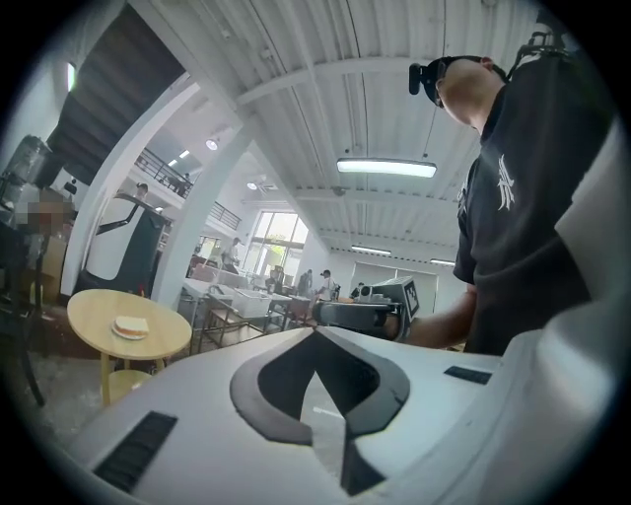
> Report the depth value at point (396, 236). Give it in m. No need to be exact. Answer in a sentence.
The distance between the lens and point (396, 236) is 3.4m.
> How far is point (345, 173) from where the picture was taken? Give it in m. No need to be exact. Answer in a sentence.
In this image, the depth of point (345, 173) is roughly 2.0m.
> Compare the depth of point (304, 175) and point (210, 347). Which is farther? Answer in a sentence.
When point (304, 175) and point (210, 347) are compared by camera distance, the farther is point (304, 175).
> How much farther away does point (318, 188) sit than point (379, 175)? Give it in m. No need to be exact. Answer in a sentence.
In this image, point (318, 188) is behind point (379, 175) by roughly 0.6m.
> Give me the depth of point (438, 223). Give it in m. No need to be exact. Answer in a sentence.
Seen from the camera, point (438, 223) lies at a depth of 2.4m.
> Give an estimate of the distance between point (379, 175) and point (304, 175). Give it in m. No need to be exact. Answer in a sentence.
The distance separating point (379, 175) and point (304, 175) is roughly 1.1m.
